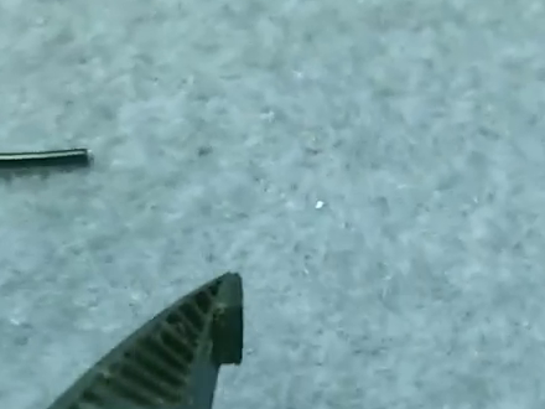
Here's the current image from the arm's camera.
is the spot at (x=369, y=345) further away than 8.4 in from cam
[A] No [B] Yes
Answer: A
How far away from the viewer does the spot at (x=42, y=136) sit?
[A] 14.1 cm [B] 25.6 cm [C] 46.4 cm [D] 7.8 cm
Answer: A
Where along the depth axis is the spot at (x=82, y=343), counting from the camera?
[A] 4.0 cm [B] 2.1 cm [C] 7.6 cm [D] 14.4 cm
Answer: D
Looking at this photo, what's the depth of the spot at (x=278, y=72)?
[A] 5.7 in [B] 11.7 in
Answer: A
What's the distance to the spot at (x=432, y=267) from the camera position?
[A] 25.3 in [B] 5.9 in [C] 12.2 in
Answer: B
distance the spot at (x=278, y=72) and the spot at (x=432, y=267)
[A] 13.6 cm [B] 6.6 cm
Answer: B
